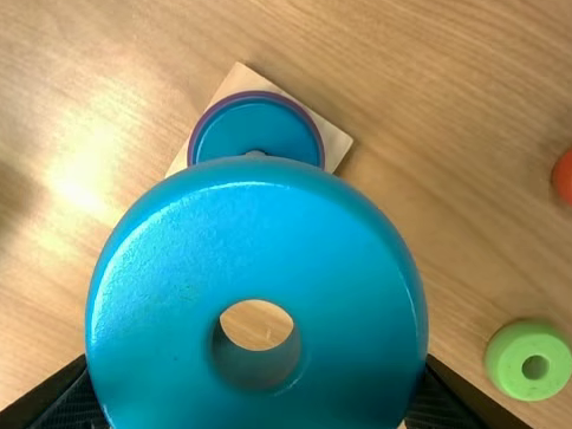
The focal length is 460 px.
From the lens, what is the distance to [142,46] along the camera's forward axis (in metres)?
0.277

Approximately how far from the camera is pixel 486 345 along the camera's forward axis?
32.1 centimetres

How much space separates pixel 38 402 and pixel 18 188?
266 millimetres

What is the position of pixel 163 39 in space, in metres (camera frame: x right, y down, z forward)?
(-0.075, -0.108, 0.276)

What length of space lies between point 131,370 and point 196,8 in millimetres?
250

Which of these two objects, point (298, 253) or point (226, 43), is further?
point (226, 43)

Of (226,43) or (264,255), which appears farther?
(226,43)

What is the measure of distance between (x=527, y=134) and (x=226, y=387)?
0.921ft

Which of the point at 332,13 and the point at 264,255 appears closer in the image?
the point at 264,255

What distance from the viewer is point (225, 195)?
2.83 inches

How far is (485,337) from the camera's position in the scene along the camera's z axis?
32.0 cm

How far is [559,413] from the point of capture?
0.333m

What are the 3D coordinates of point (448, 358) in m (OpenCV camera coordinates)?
(0.111, 0.099, 0.322)

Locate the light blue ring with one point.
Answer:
[359, 340]

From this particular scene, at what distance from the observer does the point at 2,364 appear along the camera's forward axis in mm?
313

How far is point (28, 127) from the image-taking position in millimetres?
283

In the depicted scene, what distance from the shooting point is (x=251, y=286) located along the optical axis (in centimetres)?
7.5

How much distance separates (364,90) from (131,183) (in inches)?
6.26
